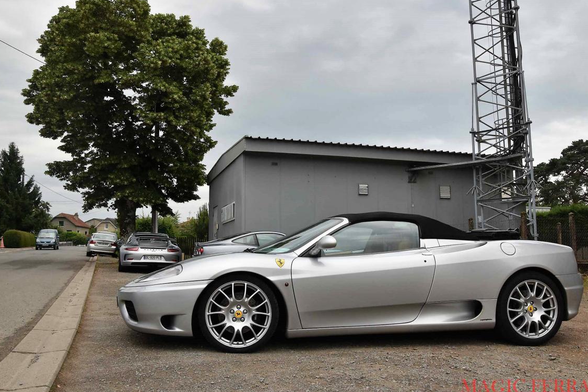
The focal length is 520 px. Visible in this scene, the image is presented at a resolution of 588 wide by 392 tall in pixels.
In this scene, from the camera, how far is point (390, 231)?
16.7 feet

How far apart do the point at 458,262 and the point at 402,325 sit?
819mm

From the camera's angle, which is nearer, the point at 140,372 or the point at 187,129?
the point at 140,372

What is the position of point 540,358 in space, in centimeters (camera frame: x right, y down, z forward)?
(210, 138, 435)

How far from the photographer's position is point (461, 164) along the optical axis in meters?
18.6

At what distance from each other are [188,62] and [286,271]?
1612 cm

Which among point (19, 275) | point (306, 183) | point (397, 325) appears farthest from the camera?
point (306, 183)

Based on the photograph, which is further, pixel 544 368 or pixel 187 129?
pixel 187 129

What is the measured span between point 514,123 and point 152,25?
14.8m

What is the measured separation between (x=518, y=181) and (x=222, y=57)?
13.2m

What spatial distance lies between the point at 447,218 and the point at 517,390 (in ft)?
54.2

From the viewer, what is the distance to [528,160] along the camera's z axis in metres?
18.7

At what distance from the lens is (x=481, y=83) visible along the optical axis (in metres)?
21.0

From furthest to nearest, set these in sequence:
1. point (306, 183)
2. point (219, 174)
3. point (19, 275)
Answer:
point (219, 174) > point (306, 183) > point (19, 275)

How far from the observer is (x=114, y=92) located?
19.7 m

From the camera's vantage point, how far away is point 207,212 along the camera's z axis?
1116 inches

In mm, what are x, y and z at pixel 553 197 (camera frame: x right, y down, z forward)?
(22085, 115, 43349)

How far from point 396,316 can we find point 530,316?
1.35m

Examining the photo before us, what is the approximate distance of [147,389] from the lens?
3.41 metres

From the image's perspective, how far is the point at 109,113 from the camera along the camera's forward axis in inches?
777

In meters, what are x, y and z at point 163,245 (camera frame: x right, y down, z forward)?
(-3.99, 1.52, 15.92)

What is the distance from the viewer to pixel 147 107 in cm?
1890

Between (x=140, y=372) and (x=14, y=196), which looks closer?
(x=140, y=372)
